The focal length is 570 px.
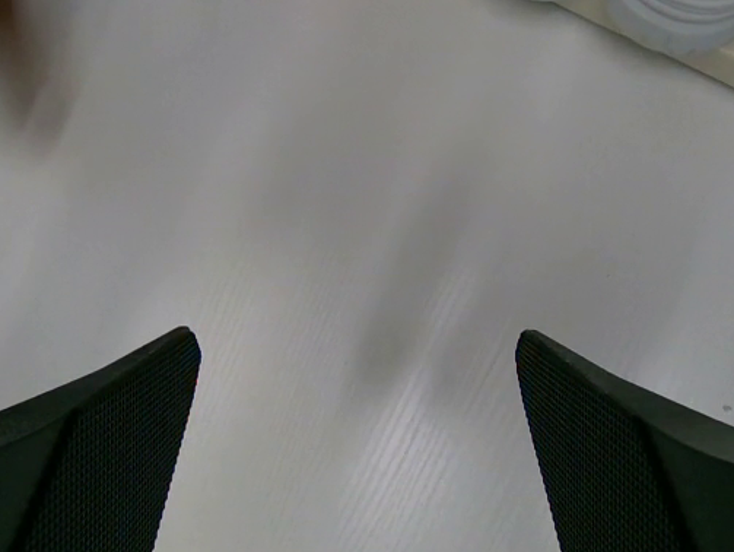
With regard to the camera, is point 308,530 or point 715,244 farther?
point 308,530

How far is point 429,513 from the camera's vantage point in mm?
303

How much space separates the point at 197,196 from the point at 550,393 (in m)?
0.274

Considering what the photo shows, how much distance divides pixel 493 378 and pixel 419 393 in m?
0.040

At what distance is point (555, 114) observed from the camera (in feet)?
1.008

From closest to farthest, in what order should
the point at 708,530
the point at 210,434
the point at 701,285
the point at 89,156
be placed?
the point at 708,530 → the point at 701,285 → the point at 210,434 → the point at 89,156

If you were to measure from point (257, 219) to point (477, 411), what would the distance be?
0.165m

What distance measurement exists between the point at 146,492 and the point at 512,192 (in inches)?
9.68

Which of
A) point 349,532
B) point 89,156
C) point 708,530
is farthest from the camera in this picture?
point 89,156

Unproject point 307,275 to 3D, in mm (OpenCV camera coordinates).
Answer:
(-34, 0, 328)

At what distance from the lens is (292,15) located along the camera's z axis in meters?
0.344

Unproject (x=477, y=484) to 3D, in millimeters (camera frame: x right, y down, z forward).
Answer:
(58, 109, 299)

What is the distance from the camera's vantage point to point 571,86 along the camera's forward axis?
30.7cm

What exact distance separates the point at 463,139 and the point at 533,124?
0.038 m

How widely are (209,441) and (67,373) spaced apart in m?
0.105

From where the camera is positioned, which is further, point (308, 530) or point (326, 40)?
point (326, 40)

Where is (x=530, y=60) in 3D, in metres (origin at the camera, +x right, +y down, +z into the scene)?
(0.090, -0.118, 0.313)

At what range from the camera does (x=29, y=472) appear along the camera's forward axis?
0.076 meters

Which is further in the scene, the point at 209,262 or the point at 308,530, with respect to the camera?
the point at 209,262

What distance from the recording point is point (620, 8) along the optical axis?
26.0 centimetres

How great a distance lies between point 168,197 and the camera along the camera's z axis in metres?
0.351

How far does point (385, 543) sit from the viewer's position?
0.306m

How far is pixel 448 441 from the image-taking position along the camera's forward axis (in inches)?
11.96
